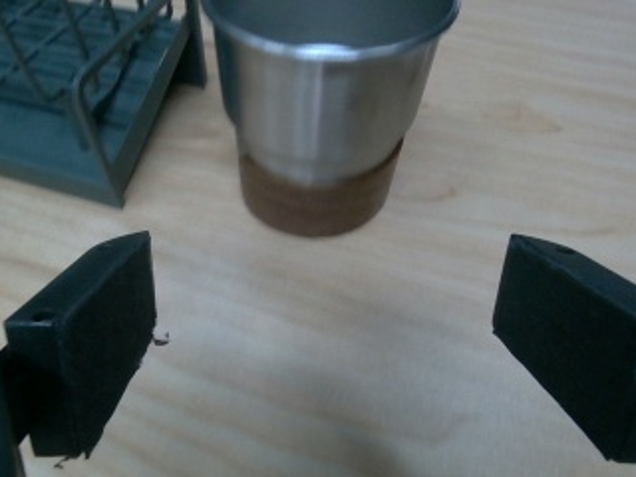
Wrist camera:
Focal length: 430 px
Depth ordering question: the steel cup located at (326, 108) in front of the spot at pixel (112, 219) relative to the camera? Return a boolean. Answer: true
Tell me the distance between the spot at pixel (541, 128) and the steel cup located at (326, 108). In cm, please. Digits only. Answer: 15.4
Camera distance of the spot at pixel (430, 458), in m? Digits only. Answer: 0.132
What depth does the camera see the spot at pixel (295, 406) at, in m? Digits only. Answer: 0.137
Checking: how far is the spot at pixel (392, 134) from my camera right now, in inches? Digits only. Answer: 5.6
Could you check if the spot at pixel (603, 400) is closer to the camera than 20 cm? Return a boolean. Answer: true
